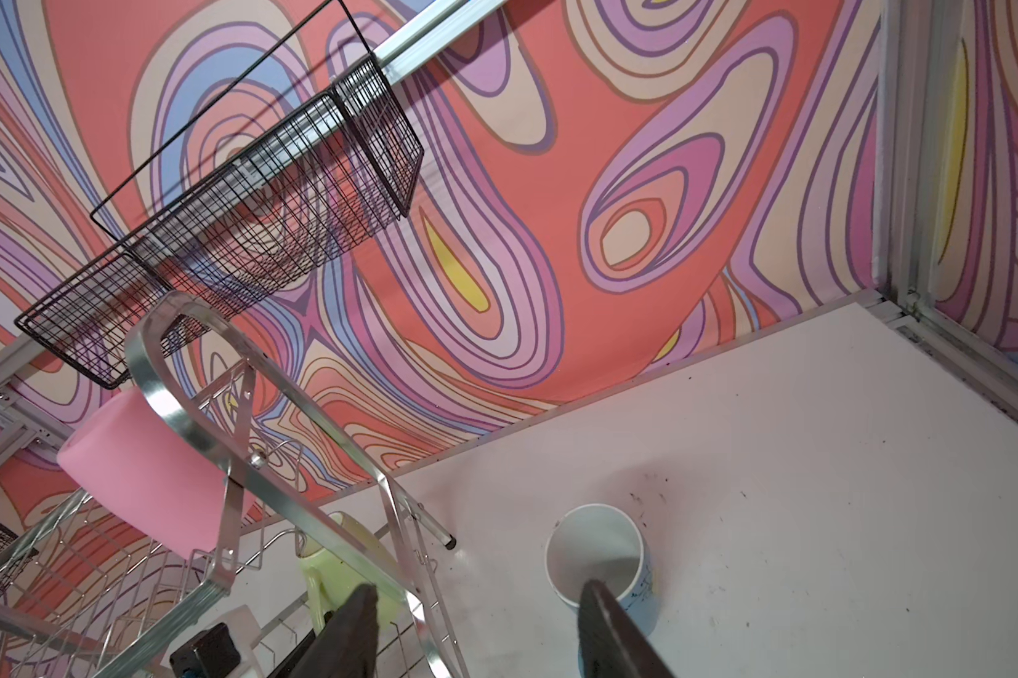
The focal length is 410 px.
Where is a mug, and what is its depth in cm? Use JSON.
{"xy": [595, 547], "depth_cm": 38.0}
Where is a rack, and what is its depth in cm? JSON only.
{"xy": [316, 186], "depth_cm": 47.6}
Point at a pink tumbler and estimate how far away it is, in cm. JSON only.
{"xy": [156, 483], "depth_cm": 26.4}
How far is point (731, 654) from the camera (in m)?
0.33
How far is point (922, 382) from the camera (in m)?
0.39
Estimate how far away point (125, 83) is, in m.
0.43
